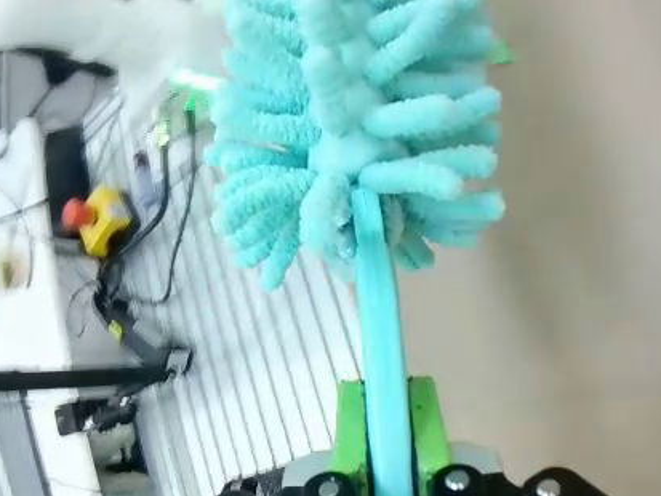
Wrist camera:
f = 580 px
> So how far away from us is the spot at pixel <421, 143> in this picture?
Around 14.8 cm
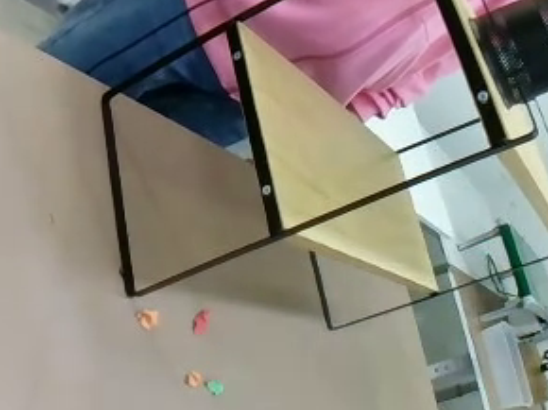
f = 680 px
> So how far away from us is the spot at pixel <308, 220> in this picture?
Around 54.5 cm
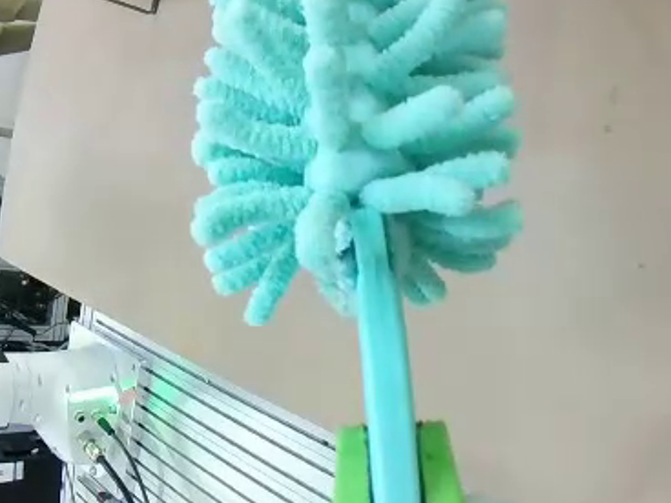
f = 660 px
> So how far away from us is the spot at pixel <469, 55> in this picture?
Around 15.2 cm
